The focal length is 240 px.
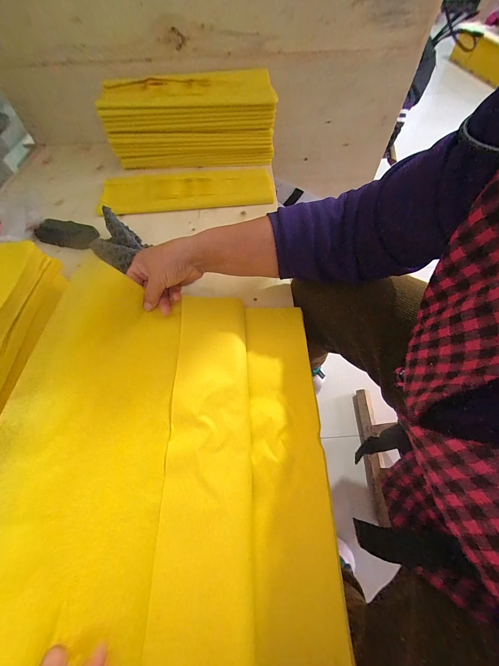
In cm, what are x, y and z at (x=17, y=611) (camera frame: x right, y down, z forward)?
(-16.7, 20.0, 17.5)

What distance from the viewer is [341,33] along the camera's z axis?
1.879 feet

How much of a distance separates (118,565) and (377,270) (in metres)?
0.415

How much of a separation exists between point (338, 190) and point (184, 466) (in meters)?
0.937

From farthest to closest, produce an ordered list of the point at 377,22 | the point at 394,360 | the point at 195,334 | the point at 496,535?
the point at 377,22 → the point at 394,360 → the point at 195,334 → the point at 496,535

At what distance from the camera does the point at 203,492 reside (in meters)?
0.241

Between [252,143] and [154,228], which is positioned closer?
[154,228]

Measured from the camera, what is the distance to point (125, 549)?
0.215 m

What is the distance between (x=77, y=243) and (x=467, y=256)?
588 millimetres

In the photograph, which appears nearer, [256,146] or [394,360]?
[394,360]

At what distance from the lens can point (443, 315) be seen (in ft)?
0.694

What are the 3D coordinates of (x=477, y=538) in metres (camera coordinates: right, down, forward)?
(0.156, 0.141, 0.167)

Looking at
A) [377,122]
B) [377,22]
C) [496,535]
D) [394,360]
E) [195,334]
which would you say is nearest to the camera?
[496,535]

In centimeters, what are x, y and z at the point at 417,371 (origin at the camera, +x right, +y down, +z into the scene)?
(15.7, 3.6, 22.7)

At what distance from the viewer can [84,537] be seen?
0.693 feet

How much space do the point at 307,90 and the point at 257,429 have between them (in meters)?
0.834

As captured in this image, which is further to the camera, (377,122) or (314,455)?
(377,122)

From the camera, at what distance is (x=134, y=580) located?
20.6 centimetres

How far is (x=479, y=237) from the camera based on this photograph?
0.176 m

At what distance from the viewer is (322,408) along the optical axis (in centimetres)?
72.5

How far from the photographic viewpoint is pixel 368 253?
1.016 feet

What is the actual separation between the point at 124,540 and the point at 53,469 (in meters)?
0.090

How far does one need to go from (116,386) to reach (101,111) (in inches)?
23.22
